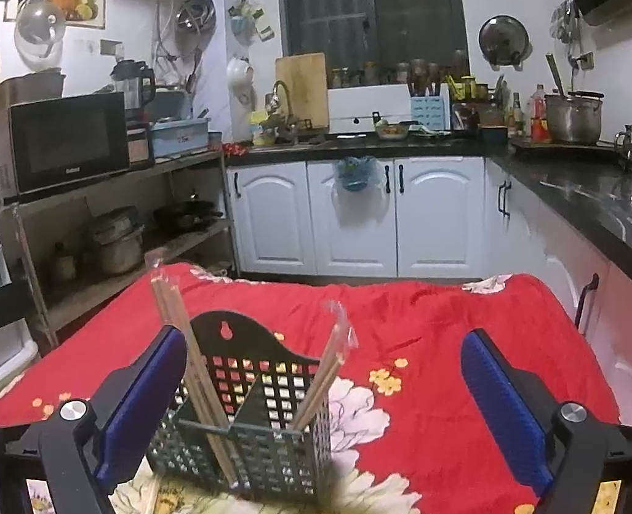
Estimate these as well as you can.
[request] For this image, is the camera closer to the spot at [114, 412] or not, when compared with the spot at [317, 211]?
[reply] yes
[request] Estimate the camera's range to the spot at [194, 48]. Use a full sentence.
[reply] The distance between the camera and the spot at [194, 48] comes out to 1.882 m.
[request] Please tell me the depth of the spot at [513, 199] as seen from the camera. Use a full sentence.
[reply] Measured from the camera, the spot at [513, 199] is 1.053 m away.
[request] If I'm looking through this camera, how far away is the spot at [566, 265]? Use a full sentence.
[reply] The estimated depth of the spot at [566, 265] from the camera is 0.594 m.
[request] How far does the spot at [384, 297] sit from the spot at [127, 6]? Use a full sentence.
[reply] As the crow flies, the spot at [127, 6] to the spot at [384, 297] is 1.901 m.
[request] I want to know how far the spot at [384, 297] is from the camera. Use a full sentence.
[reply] The camera is separated from the spot at [384, 297] by 0.622 m.
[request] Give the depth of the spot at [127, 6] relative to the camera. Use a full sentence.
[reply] From the lens, the spot at [127, 6] is about 1.439 m away.
